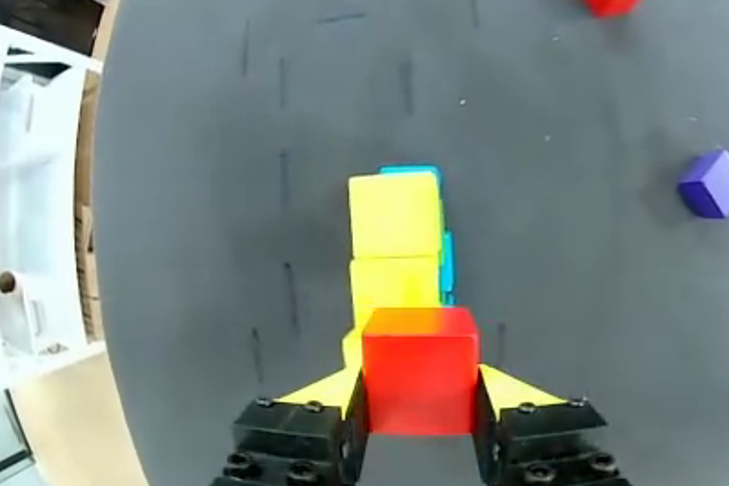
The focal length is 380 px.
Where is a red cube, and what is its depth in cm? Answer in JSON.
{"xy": [420, 364], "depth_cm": 10.4}
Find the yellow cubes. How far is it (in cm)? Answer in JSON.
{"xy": [397, 221], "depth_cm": 13.7}
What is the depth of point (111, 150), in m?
0.255
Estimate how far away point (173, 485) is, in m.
0.259
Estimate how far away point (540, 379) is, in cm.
21.9
